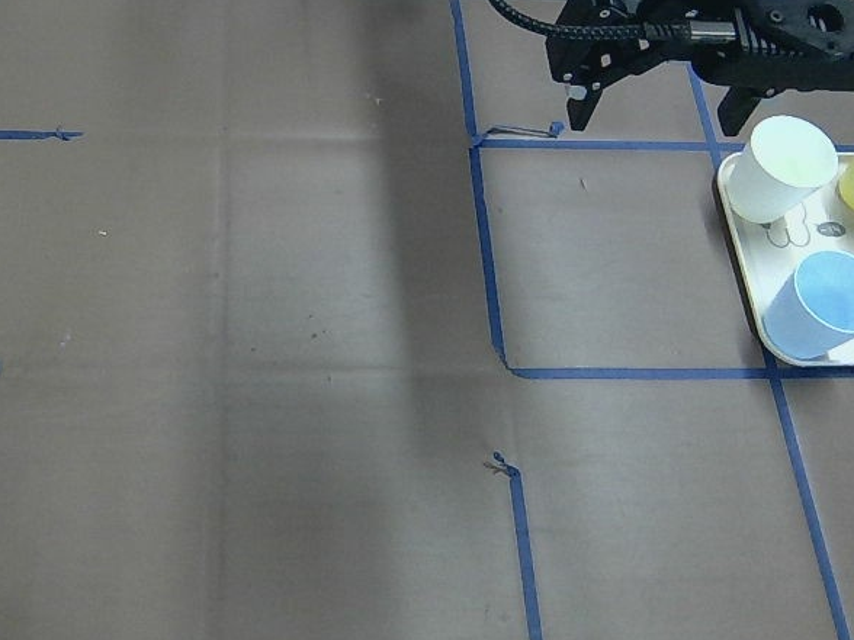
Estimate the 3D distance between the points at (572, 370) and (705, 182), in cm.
25.0
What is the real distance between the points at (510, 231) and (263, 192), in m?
0.23
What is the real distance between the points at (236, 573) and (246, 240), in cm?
29.1
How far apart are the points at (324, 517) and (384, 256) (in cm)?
24.1
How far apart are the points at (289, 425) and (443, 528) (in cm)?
14.7
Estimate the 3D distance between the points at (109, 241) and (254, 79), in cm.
22.4
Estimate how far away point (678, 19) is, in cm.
51.8
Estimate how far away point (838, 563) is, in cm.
80.0
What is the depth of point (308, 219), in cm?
93.5
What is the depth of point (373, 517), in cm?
79.7
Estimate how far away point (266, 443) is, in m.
0.83
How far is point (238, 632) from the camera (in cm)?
75.4
